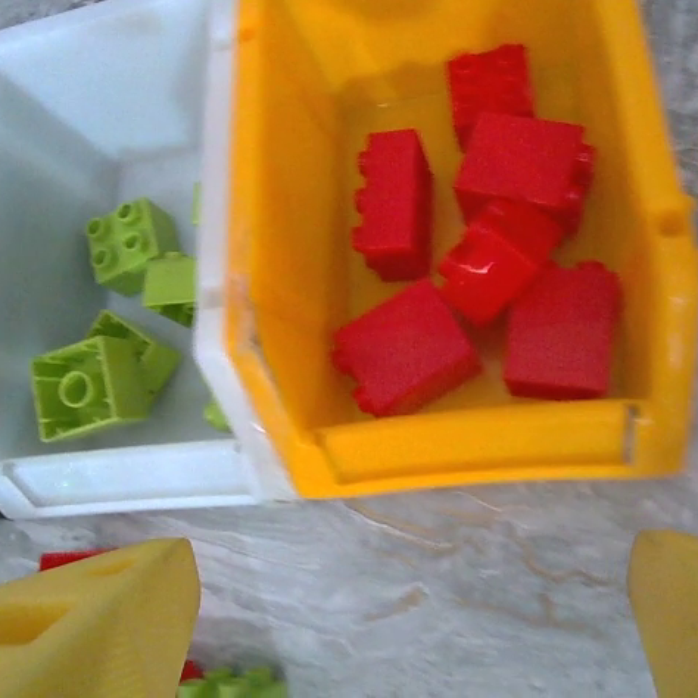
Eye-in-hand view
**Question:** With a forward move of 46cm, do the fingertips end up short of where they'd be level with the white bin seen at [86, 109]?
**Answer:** nope

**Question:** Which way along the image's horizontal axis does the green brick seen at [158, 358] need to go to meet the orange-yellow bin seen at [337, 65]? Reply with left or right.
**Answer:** right

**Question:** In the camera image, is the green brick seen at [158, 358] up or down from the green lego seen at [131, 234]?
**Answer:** down

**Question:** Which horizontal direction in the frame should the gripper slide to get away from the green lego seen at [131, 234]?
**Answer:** right

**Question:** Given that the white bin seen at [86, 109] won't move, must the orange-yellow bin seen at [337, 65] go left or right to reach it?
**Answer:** left

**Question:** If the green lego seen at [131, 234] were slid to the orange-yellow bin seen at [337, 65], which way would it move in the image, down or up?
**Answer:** up

